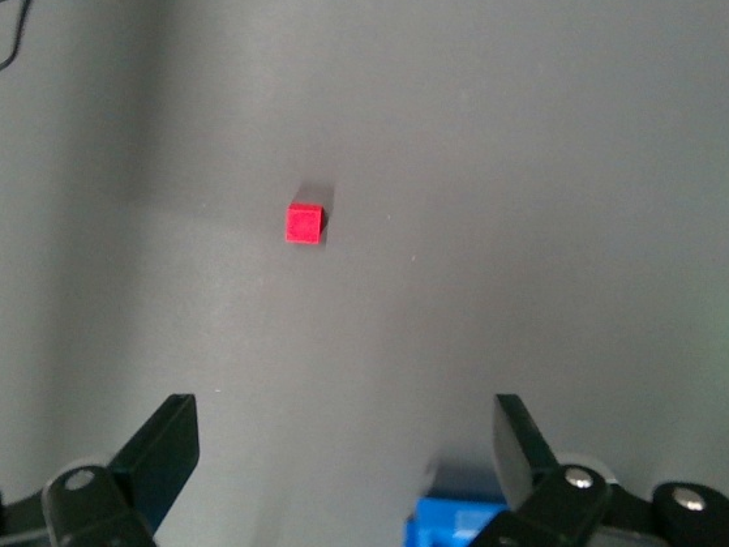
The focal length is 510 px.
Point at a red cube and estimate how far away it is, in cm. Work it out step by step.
Location: (303, 230)
Edges: (302, 243), (305, 204)
Apparent size = √((305 − 302)² + (243 − 204)²) = 39 px
Real size ≈ 4.2 cm
Distance = focal length × real size / apparent size = 510 × 4.2 / 39 = 54.9 cm
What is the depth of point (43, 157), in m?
0.542
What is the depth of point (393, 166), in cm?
56.2
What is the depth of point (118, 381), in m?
0.616
